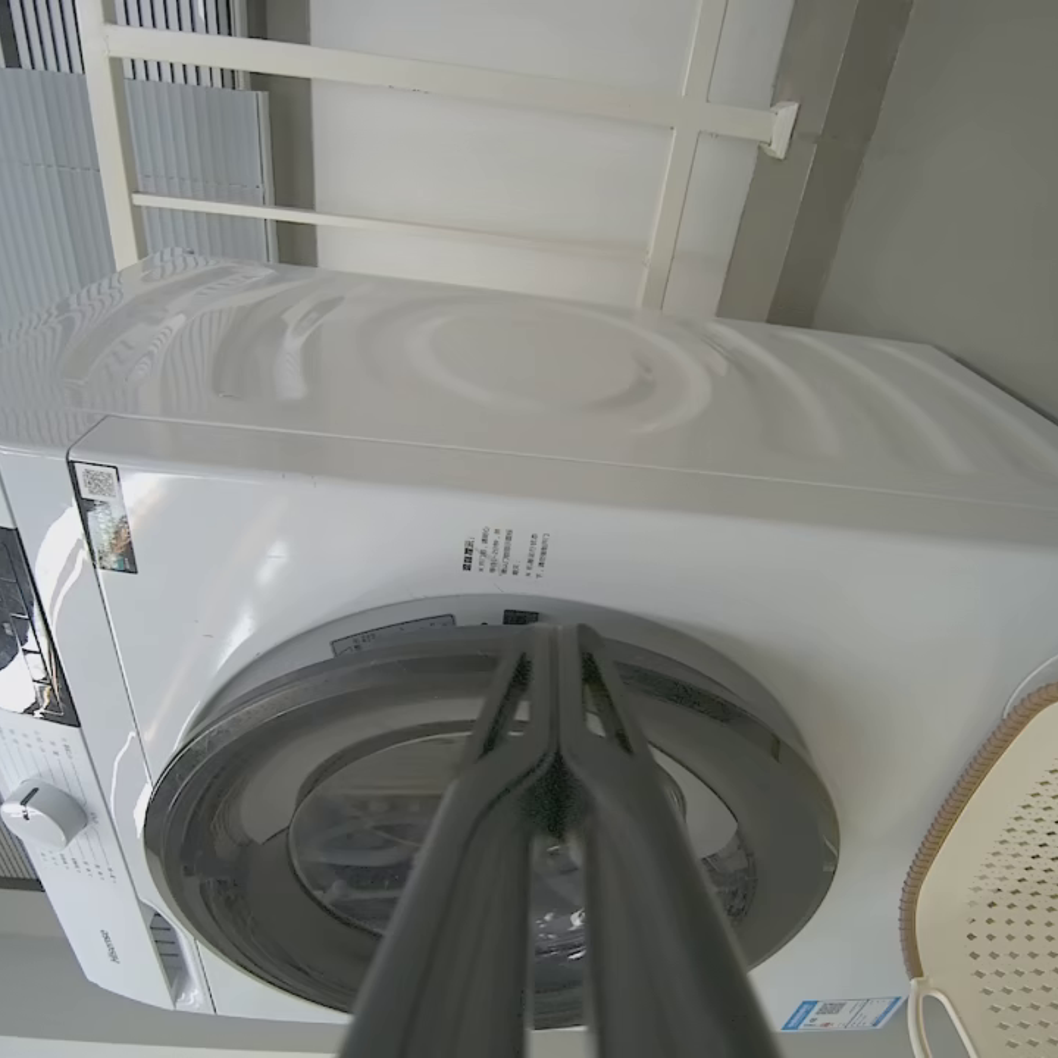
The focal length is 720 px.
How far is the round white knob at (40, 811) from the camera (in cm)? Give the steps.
Real size ≈ 5.6 cm
Endpoints: (18, 789), (71, 842)
Size in pixels = sqrt((71 - 18)^2 + (842 - 789)^2) = 75 px
Depth = focal length * real size / size in pixels = 720 * 5.6 / 75 = 53.8 cm
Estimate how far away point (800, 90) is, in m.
1.02
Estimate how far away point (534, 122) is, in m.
1.09
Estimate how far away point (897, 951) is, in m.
0.65
